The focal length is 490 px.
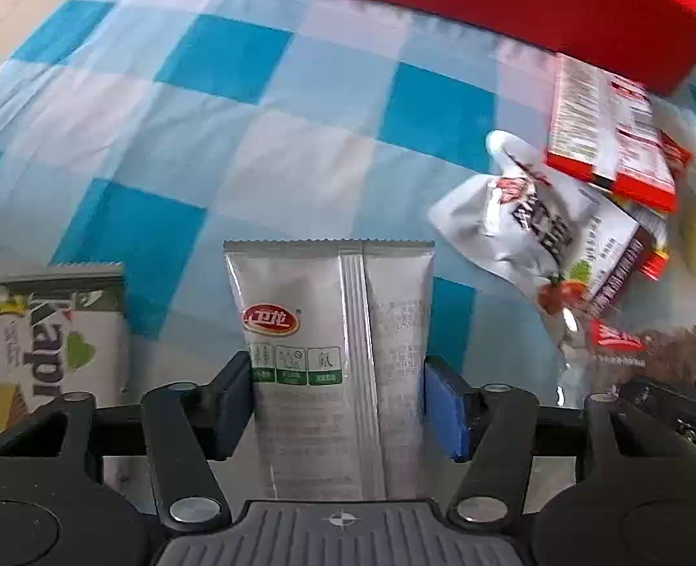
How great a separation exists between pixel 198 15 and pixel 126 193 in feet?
0.377

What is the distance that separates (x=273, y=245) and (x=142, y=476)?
0.293ft

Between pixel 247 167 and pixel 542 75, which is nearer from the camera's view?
pixel 247 167

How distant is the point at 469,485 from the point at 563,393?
0.126 m

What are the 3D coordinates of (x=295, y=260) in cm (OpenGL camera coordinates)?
(-1.5, 0.7, -14.2)

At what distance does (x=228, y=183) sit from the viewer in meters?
0.190

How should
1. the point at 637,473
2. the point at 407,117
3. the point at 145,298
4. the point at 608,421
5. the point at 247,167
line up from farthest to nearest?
1. the point at 407,117
2. the point at 247,167
3. the point at 145,298
4. the point at 608,421
5. the point at 637,473

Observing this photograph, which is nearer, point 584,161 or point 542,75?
point 584,161

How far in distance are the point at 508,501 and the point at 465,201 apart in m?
0.149

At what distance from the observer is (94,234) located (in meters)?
0.173

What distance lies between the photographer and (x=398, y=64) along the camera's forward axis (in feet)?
0.749

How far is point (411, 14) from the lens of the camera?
9.71 inches

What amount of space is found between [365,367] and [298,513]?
0.254 feet

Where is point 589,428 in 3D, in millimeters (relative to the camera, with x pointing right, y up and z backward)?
(48, -29, -85)

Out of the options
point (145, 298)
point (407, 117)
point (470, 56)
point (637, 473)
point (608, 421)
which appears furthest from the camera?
point (470, 56)

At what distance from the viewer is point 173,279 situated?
0.565ft

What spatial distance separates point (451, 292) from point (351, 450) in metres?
0.079

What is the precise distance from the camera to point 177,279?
17.2 cm

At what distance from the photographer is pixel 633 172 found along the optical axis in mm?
174

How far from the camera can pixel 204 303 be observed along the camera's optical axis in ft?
0.561

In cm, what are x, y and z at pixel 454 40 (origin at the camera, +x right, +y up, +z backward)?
(6.0, 13.4, -24.3)

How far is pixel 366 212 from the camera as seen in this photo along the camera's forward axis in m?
0.194

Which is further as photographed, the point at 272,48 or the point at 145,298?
the point at 272,48
